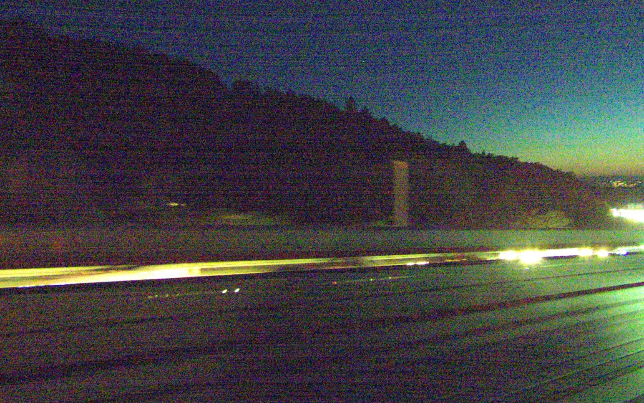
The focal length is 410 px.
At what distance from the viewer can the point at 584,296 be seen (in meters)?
4.82

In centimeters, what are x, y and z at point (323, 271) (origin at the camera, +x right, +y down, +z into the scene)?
(1, 48, 290)

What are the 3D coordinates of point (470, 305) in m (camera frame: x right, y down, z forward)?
(1.31, 0.89, 3.69)

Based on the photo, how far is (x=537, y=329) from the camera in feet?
14.2

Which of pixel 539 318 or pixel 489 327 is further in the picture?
pixel 539 318

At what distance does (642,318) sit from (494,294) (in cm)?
456

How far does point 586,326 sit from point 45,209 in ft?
272

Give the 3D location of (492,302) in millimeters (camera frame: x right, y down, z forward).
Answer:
(1557, 890, 3830)

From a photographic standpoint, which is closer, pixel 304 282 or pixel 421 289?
pixel 304 282

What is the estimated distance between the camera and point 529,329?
409cm

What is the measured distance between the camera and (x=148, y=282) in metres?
2.23

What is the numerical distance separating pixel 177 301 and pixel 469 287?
255 centimetres

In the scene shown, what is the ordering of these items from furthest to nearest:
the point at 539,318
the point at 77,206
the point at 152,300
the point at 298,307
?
the point at 77,206 → the point at 539,318 → the point at 298,307 → the point at 152,300

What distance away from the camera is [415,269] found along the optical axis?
3282 millimetres

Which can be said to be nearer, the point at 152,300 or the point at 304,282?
the point at 152,300

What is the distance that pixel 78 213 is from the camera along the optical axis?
6983 centimetres

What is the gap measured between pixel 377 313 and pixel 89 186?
3430 inches

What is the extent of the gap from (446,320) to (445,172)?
201 feet

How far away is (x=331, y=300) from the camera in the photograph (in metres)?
2.83

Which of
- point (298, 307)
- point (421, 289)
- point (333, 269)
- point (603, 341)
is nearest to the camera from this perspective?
point (298, 307)

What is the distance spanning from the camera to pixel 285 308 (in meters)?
2.60

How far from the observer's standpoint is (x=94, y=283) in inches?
83.6

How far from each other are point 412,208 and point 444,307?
57.3 metres
